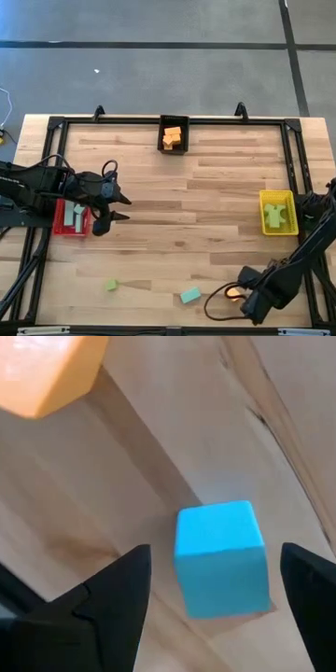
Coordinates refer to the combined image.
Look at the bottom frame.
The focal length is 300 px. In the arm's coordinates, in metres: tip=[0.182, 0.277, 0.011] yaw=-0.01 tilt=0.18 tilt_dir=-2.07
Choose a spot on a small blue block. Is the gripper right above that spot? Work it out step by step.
Small blue block: at (219, 558)
Going straight down, the gripper lands at: (220, 557)
Gap right in the image ≈ 0.000 m
Gap up in the image ≈ 0.008 m
Image right, in the arm's axes = (cos(yaw), sin(yaw)) = (cos(-0.01), sin(-0.01)) = (1.000, -0.010)
Image up, in the arm's axes = (-sin(yaw), cos(yaw)) = (0.010, 1.000)
Move = gap right × image right + gap up × image up = 0.000 × (1.000, -0.010) + 0.008 × (0.010, 1.000) = (0.000, 0.008) m
New position = tip + move = (0.182, 0.277) + (0.000, 0.008) = (0.182, 0.285) m
Length of the move = √(0.000² + 0.008²) = 0.008 m
Lined up (within 0.02 m)? 0.008 < 0.02, so yes
